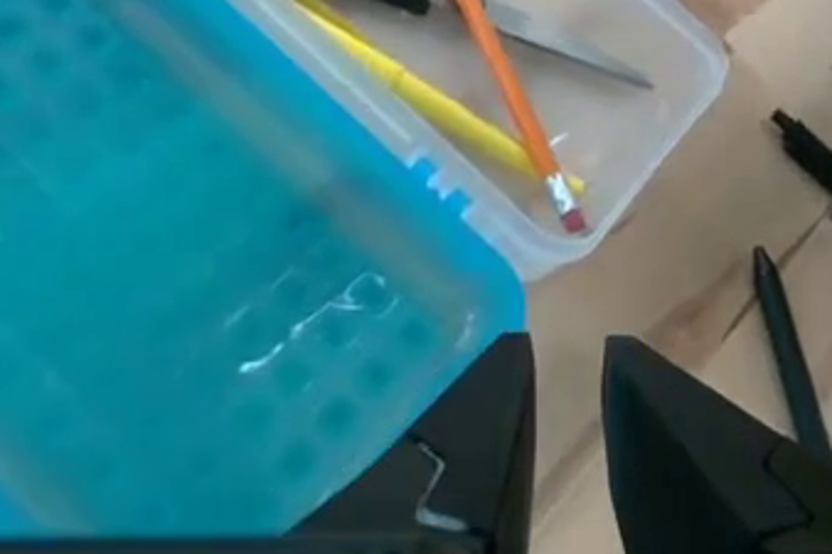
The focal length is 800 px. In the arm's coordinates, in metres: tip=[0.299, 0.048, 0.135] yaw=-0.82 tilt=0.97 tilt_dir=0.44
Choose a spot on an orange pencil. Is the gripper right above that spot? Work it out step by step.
Orange pencil: at (478, 25)
Going straight down, the gripper lands at: (321, 546)
Offset right in the image ≈ 0.032 m
Offset up in the image ≈ 0.189 m
Image right, in the arm's axes = (cos(yaw), sin(yaw)) = (cos(-0.82), sin(-0.82)) = (0.682, -0.731)
Image up, in the arm's axes = (-sin(yaw), cos(yaw)) = (0.731, 0.682)
Move = offset right · image right + offset up · image up = 0.032 · (0.682, -0.731) + 0.189 · (0.731, 0.682) = (0.160, 0.106) m
New position = tip + move = (0.299, 0.048) + (0.160, 0.106) = (0.459, 0.154) m
Distance to move = √(0.160² + 0.106²) = 0.192 m
Lined up (within 0.02 m)? 0.192 ≥ 0.02, so no
